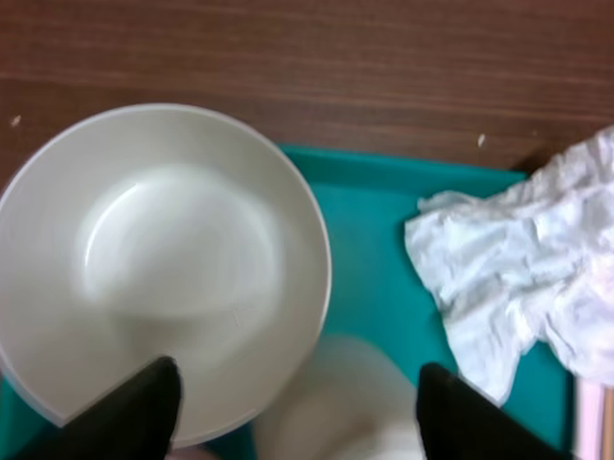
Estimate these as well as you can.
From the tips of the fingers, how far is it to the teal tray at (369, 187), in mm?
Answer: 125
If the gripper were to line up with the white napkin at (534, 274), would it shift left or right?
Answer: right
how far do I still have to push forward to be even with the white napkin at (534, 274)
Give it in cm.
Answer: 9.1
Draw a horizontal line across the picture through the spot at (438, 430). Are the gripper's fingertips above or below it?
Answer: above
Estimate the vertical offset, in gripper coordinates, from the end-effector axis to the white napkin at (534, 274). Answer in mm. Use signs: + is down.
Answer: 29
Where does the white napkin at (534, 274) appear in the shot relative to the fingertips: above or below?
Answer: above
